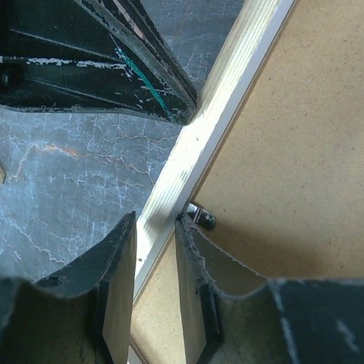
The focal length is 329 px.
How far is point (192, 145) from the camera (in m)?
0.141
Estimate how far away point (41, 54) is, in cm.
11.3
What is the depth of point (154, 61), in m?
0.115
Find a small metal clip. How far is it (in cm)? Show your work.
Pixel: (202, 216)
Edge pixels: (186, 208), (215, 224)
Size in the image = sqrt((215 - 186)^2 + (224 - 208)^2) = 33 px
True size: about 1.5 cm
Depth = focal length * true size / size in the image = 329 * 1.5 / 33 = 15.0 cm
